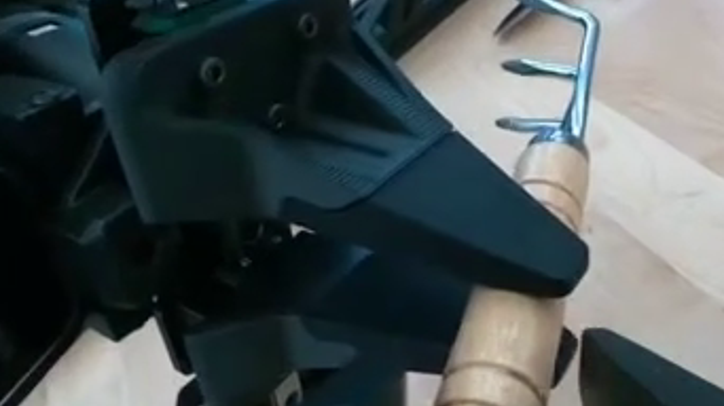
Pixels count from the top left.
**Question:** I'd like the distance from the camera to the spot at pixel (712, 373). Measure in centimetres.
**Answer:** ~24.8 cm

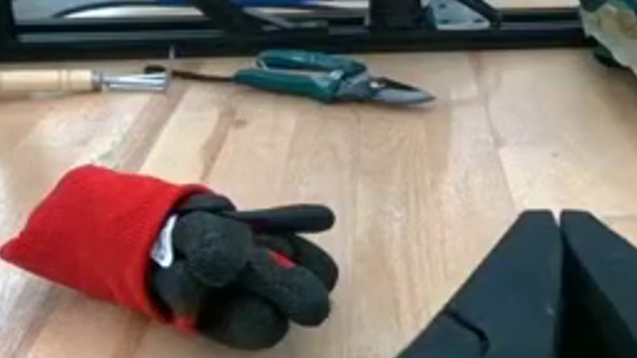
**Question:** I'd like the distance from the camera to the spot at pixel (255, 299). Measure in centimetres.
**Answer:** ~34.8 cm

